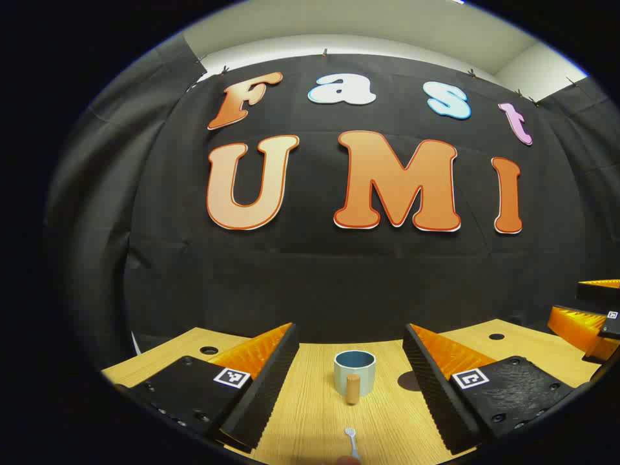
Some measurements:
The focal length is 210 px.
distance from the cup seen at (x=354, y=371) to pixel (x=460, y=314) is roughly 0.421 meters
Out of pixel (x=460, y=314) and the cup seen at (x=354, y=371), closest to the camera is the cup seen at (x=354, y=371).
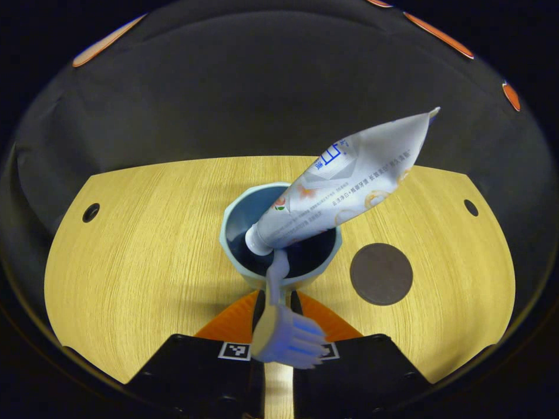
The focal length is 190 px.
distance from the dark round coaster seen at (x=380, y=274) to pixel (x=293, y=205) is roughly 0.193 meters
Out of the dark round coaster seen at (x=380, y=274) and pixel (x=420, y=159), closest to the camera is the dark round coaster seen at (x=380, y=274).
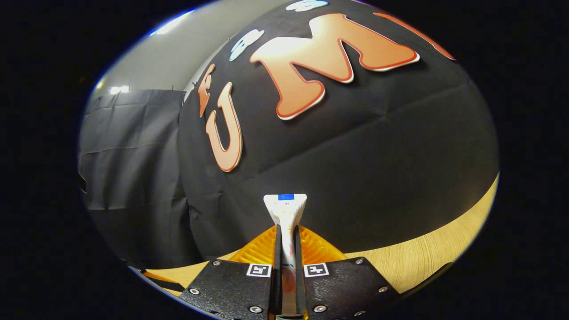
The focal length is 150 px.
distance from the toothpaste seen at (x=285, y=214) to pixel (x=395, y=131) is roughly 0.197 meters
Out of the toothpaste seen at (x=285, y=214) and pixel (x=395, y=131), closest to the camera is the toothpaste seen at (x=285, y=214).
